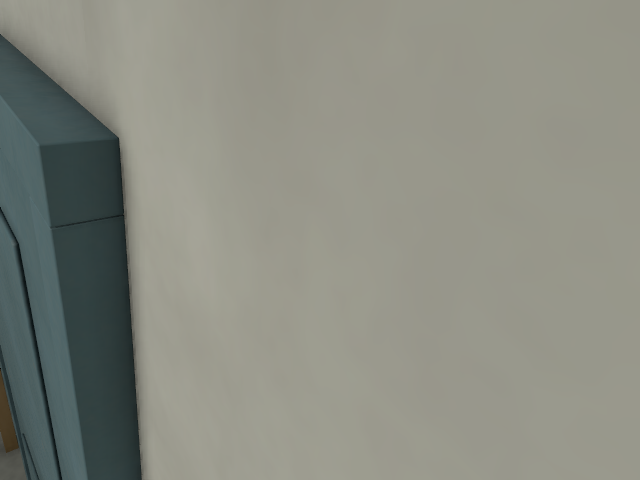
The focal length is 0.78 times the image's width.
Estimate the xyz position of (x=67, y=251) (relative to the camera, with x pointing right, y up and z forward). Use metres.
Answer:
(-0.211, -0.010, 0.420)

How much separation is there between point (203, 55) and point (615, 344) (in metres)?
0.234

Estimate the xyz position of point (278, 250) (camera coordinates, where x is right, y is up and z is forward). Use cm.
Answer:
(-2.1, -0.5, 25.2)

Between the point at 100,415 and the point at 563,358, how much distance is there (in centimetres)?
50.4

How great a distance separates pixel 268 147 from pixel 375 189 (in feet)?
0.238

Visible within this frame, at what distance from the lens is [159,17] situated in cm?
30.1

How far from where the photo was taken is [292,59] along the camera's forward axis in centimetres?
21.1

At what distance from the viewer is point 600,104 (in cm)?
12.2

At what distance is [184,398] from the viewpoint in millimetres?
417

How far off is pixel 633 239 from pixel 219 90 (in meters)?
0.207

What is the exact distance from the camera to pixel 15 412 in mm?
1641

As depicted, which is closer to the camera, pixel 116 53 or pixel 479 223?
pixel 479 223

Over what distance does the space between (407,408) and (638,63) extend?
5.64 inches

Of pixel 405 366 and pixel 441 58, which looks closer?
pixel 441 58

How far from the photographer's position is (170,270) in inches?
14.91

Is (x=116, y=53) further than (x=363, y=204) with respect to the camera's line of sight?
Yes

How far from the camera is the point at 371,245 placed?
19.7cm

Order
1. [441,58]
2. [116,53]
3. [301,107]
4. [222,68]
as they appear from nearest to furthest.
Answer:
[441,58] < [301,107] < [222,68] < [116,53]

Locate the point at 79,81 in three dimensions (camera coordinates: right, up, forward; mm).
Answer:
(-220, 145, 459)

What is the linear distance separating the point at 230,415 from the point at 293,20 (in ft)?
0.851

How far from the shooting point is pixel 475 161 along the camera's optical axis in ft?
0.500

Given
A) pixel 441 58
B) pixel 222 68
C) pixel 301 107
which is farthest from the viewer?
pixel 222 68

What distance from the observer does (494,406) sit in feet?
0.547
